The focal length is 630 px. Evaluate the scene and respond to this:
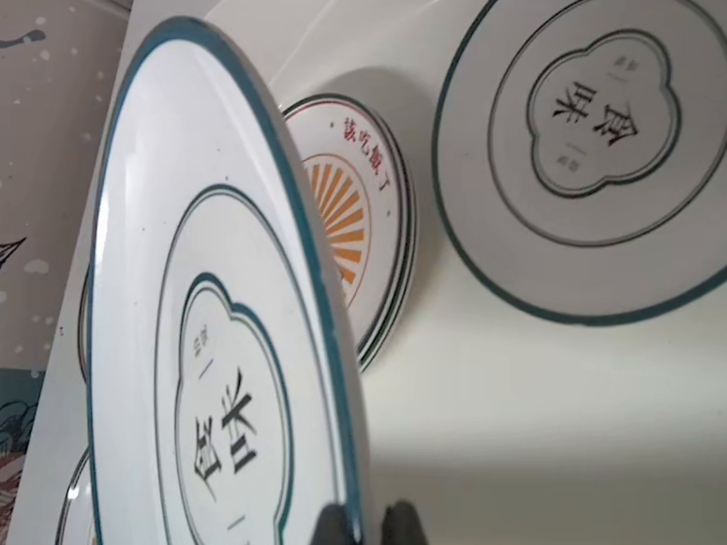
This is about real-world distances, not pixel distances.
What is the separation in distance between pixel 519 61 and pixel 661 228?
0.105 meters

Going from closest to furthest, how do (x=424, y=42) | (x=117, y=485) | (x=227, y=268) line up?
(x=227, y=268) < (x=117, y=485) < (x=424, y=42)

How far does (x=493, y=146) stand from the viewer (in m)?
0.318

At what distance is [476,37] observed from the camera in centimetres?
32.4

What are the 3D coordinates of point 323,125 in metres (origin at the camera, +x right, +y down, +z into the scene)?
(-0.025, -0.090, 0.396)

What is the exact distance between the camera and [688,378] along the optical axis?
0.816 feet

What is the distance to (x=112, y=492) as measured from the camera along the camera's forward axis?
23.1 centimetres

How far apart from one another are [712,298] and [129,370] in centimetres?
21.4

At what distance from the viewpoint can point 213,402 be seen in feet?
0.580

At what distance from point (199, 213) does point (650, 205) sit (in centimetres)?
18.6

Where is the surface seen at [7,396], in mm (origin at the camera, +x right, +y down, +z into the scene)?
(-413, 128, 767)

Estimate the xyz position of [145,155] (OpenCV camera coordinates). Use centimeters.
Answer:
(-6.5, -3.4, 18.8)

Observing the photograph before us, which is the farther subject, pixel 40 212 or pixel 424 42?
pixel 40 212

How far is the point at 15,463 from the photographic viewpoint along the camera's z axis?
780 mm

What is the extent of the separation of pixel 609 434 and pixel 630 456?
0.035 feet

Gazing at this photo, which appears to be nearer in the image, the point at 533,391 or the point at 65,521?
the point at 533,391

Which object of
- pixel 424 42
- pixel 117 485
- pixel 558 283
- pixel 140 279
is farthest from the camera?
pixel 424 42

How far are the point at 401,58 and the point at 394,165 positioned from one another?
0.082 m

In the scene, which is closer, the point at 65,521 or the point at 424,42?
the point at 424,42

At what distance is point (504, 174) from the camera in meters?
0.313

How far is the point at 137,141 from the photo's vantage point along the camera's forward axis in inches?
7.44

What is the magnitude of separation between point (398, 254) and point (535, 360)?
0.084m

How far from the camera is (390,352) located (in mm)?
358
